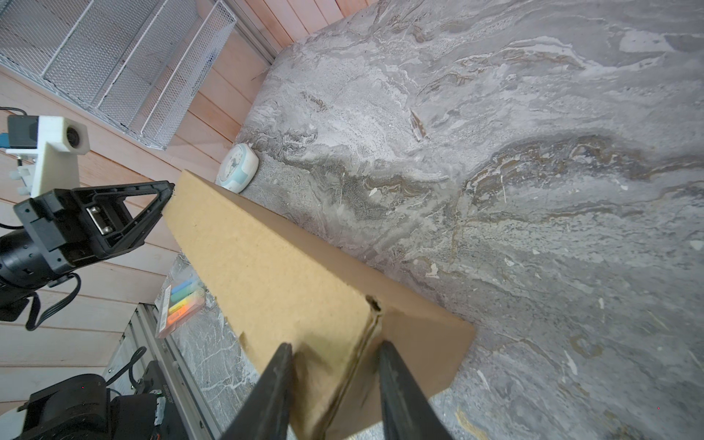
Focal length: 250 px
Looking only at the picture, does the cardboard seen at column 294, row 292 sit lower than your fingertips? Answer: no
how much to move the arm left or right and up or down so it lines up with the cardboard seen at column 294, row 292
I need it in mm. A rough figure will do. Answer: left by 17 millimetres; up by 9 millimetres
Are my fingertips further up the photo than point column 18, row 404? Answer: yes
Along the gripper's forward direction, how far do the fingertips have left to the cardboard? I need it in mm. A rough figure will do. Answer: about 22 millimetres
